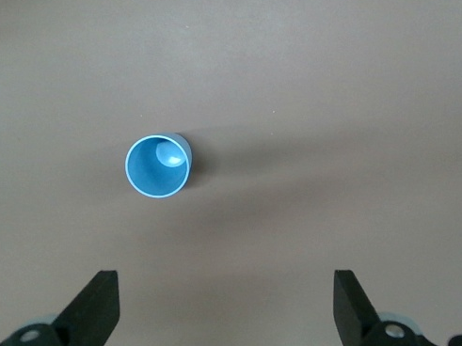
so is the blue cup left of the tool tip or what
[A] No [B] Yes
B
How far away along the pointing direction is the blue cup from the gripper fingertips?
[A] 0.375 m [B] 0.983 m [C] 0.231 m [D] 0.607 m
A
